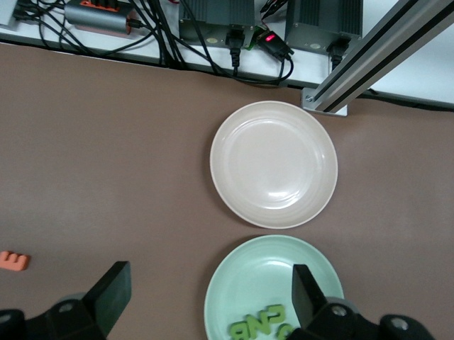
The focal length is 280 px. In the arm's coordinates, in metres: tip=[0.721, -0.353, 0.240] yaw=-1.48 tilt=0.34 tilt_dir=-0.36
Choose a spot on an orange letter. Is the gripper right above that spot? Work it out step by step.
Orange letter: pixel (13, 261)
Where the gripper would land: (198, 251)
Error right in the picture ≈ -0.242 m
Error up in the picture ≈ -0.005 m
Picture right, in the arm's axes = (cos(yaw), sin(yaw)) = (cos(-1.48), sin(-1.48)) = (0.091, -0.996)
Picture up, in the arm's axes = (-sin(yaw), cos(yaw)) = (0.996, 0.091)
Move = error right × picture right + error up × picture up = -0.242 × (0.091, -0.996) + (-0.005) × (0.996, 0.091) = (-0.027, 0.241) m
Goal = tip + move = (0.721, -0.353) + (-0.027, 0.241) = (0.694, -0.112) m
Distance to move = √((-0.027)² + 0.241²) = 0.243 m
Lined up (within 0.02 m)? 0.243 ≥ 0.02, so no
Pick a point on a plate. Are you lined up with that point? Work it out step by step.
Plate: pixel (262, 273)
Where the gripper would land: (198, 251)
Error right in the picture ≈ 0.093 m
Error up in the picture ≈ -0.034 m
Picture right, in the arm's axes = (cos(yaw), sin(yaw)) = (cos(-1.48), sin(-1.48)) = (0.091, -0.996)
Picture up, in the arm's axes = (-sin(yaw), cos(yaw)) = (0.996, 0.091)
Move = error right × picture right + error up × picture up = 0.093 × (0.091, -0.996) + (-0.034) × (0.996, 0.091) = (-0.025, -0.096) m
Goal = tip + move = (0.721, -0.353) + (-0.025, -0.096) = (0.696, -0.449) m
Distance to move = √((-0.025)² + (-0.096)²) = 0.099 m
Lined up (within 0.02 m)? 0.099 ≥ 0.02, so no
